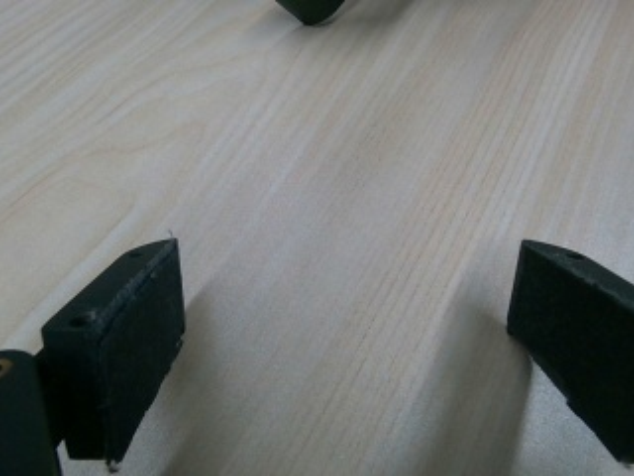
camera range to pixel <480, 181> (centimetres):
12
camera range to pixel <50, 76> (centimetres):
14
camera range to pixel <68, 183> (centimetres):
12
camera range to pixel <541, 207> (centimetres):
12
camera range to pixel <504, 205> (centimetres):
12
